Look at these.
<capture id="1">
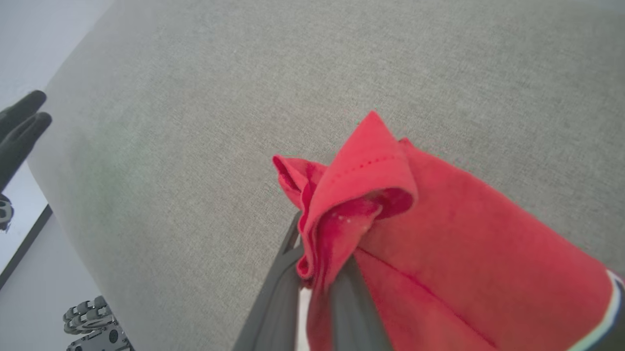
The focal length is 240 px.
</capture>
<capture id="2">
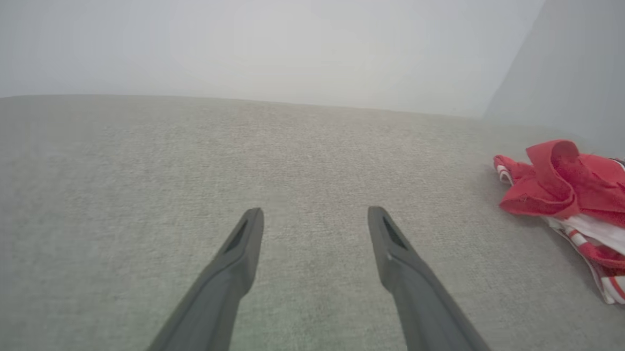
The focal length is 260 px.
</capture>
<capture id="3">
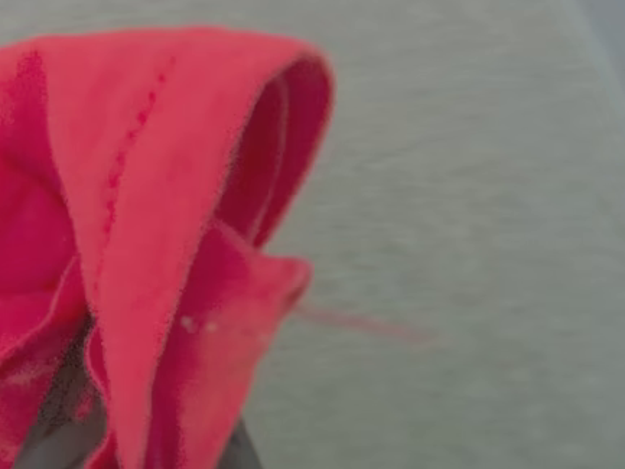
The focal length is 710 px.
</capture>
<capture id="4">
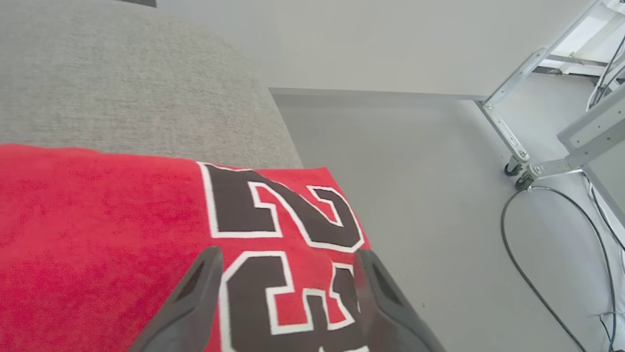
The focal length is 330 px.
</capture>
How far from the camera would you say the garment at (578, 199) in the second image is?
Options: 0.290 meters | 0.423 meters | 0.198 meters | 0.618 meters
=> 0.198 meters
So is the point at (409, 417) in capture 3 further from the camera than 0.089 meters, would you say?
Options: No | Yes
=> Yes
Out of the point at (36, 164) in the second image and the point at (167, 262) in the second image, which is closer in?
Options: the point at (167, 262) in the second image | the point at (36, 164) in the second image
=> the point at (167, 262) in the second image
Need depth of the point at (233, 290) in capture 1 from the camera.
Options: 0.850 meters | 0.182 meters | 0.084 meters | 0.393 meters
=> 0.182 meters
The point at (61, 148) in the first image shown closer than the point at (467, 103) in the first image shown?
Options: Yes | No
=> No
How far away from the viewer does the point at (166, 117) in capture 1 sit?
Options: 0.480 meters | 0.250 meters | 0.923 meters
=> 0.250 meters
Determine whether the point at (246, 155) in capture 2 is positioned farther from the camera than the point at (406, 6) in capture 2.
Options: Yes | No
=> No
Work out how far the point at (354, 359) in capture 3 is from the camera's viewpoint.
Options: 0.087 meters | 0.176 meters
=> 0.176 meters
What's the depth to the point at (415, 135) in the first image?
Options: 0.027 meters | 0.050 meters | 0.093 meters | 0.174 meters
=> 0.174 meters
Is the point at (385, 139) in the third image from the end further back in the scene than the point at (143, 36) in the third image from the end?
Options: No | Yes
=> No
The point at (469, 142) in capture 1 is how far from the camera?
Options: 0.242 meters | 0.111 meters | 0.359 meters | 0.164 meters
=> 0.164 meters
